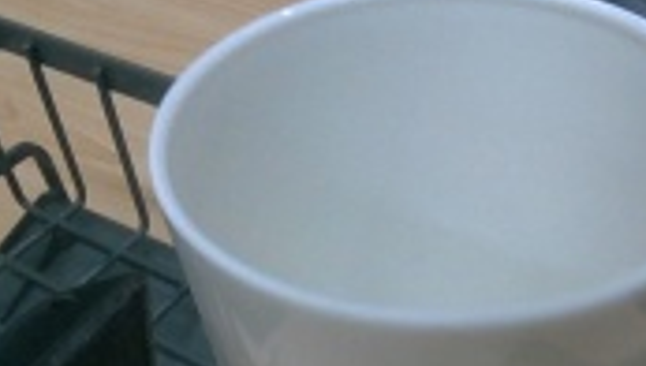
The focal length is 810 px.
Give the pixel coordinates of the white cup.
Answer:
[449,285]

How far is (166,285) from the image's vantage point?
0.811 ft

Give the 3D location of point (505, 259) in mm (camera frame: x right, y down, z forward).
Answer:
(34, 14, 147)

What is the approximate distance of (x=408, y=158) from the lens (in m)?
0.14

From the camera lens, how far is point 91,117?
1.302ft

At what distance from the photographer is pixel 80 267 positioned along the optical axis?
257 mm

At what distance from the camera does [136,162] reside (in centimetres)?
36.8

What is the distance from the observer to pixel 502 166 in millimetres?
141

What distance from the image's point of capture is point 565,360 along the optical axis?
82mm

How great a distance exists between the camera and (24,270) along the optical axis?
0.25 meters
